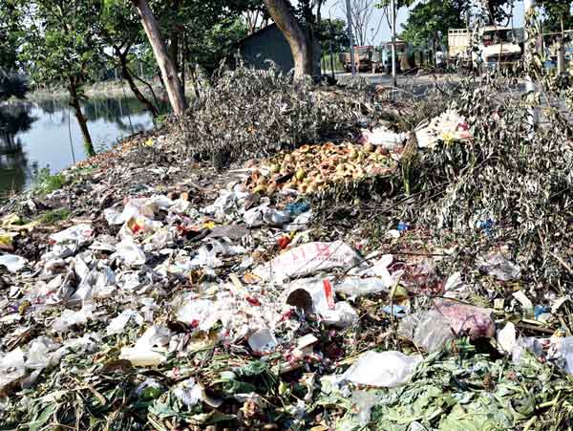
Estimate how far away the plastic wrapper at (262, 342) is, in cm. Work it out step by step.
Edges: (247, 341), (277, 341)
Actual span ≈ 14.6 cm
Span in pixels = 277 - 247 = 30 px
Focal length ≈ 590 px
Depth = focal length · actual span / span in pixels = 590 · 14.6 / 30 = 287.1 cm
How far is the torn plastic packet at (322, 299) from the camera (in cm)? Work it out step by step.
Edges: (290, 284), (358, 318)
Actual span ≈ 39.6 cm
Span in pixels = √((358 - 290)² + (318 - 284)²) = 76 px
Depth = focal length · actual span / span in pixels = 590 · 39.6 / 76 = 307.4 cm
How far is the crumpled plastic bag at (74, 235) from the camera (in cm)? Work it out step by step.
Edges: (54, 242), (93, 228)
Actual span ≈ 35.5 cm
Span in pixels = √((93 - 54)² + (242 - 228)²) = 41 px
Depth = focal length · actual span / span in pixels = 590 · 35.5 / 41 = 510.9 cm
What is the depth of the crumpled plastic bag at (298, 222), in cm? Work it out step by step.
Edges: (287, 231), (311, 211)
Actual span ≈ 24.8 cm
Span in pixels = √((311 - 287)² + (231 - 211)²) = 31 px
Depth = focal length · actual span / span in pixels = 590 · 24.8 / 31 = 472.0 cm
